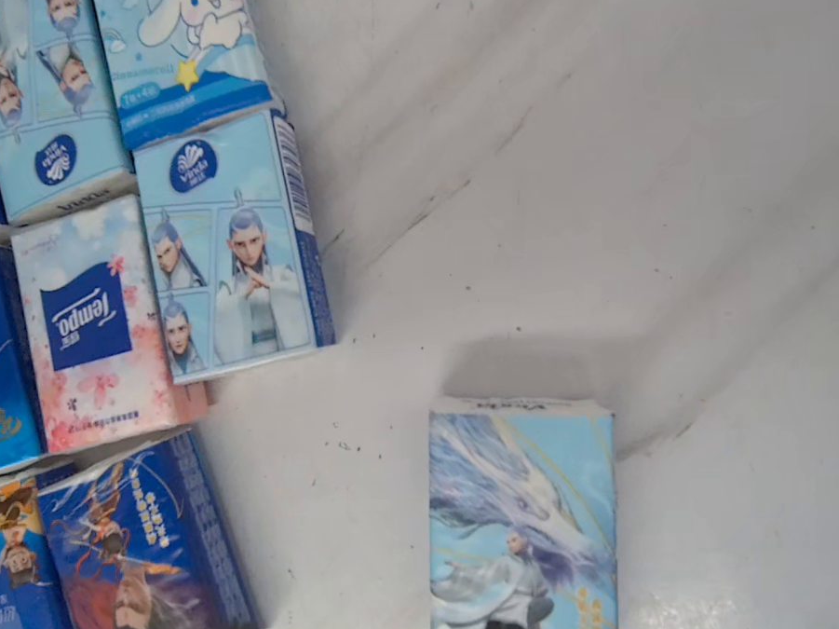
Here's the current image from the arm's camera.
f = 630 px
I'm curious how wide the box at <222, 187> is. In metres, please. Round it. Probably around 0.05 m.
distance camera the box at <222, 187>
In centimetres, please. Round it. Close to 20 cm.
